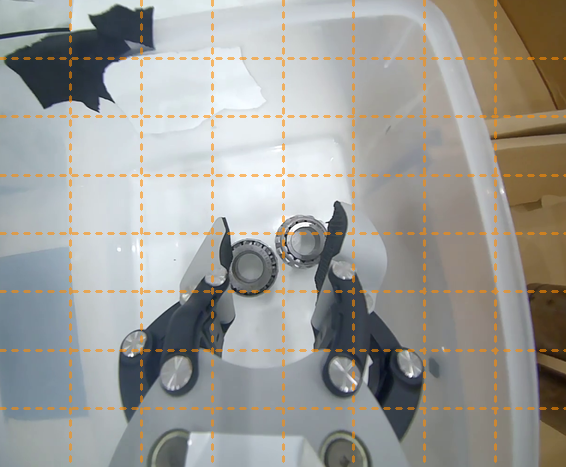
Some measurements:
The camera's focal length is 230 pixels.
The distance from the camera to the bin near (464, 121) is 7.5 centimeters.
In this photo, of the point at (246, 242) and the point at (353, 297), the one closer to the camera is the point at (353, 297).
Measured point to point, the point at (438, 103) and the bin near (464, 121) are 1.3 centimeters apart.
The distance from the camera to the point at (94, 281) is 15.8 centimeters.
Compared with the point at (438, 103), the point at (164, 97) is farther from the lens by 2.5 centimeters.
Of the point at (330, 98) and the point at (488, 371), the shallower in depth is the point at (488, 371).
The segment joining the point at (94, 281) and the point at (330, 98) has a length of 21.1 centimeters.
